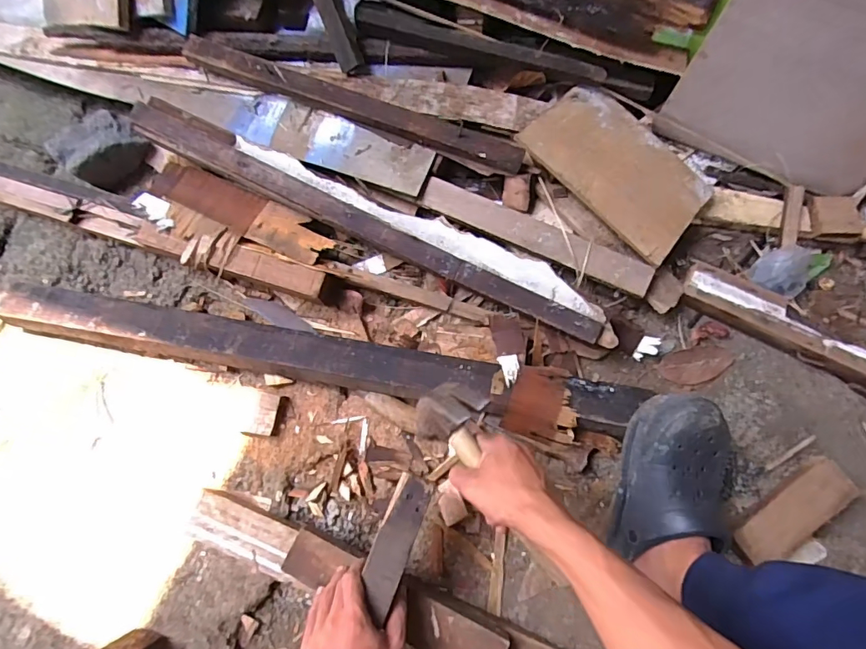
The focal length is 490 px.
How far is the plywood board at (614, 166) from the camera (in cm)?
72.0
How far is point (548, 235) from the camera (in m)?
0.708
